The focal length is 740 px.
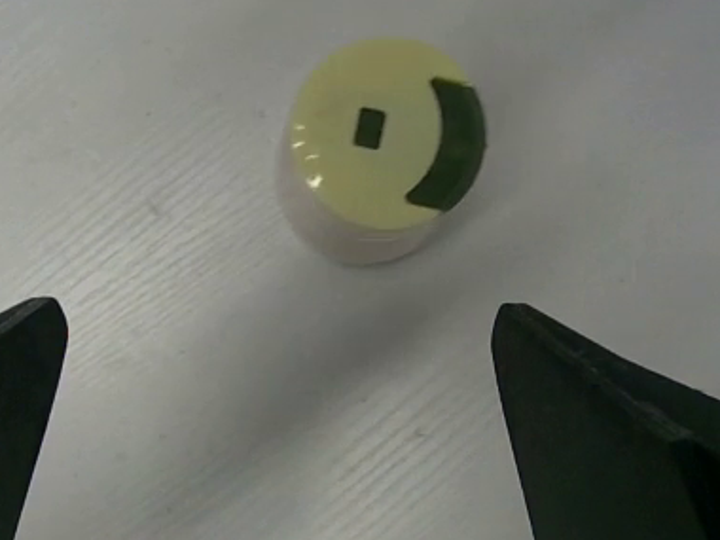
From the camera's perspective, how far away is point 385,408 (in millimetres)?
281

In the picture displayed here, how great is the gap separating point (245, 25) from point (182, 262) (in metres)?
0.093

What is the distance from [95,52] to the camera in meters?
0.271

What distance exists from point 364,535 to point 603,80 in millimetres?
194

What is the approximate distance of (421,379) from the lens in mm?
282

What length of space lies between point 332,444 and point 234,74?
0.144 meters

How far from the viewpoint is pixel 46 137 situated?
0.887 feet

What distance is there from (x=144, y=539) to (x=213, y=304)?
0.091 metres

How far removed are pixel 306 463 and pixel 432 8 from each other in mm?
178

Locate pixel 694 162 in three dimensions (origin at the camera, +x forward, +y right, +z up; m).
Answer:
(0.289, 0.127, 0.041)

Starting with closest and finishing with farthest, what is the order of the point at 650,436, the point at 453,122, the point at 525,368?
the point at 650,436 < the point at 525,368 < the point at 453,122

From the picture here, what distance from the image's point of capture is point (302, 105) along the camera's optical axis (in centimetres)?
17.3

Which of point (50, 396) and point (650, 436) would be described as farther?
point (50, 396)

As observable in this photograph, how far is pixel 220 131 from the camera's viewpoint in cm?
27.5

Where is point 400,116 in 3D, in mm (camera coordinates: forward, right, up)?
(173, 9, 36)

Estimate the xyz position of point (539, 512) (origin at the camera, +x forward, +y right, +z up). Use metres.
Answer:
(0.125, 0.029, -0.039)

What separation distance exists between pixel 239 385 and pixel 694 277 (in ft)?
0.579

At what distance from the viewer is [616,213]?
11.29 inches

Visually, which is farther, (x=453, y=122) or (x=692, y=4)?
(x=692, y=4)

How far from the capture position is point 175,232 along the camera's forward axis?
0.900 feet

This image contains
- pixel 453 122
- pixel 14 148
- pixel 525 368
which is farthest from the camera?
pixel 14 148

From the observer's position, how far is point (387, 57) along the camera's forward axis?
174 mm
